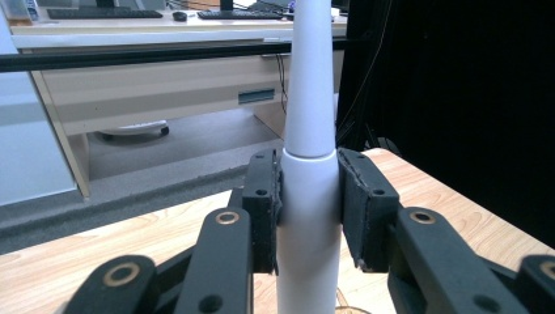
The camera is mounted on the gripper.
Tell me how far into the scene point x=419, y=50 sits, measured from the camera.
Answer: 43.6 inches
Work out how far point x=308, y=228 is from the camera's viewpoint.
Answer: 3.6 inches
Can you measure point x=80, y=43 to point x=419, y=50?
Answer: 48.4 inches
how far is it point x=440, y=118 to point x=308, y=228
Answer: 46.6 inches
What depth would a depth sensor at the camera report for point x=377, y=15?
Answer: 47.1 inches
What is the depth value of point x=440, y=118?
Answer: 42.8 inches
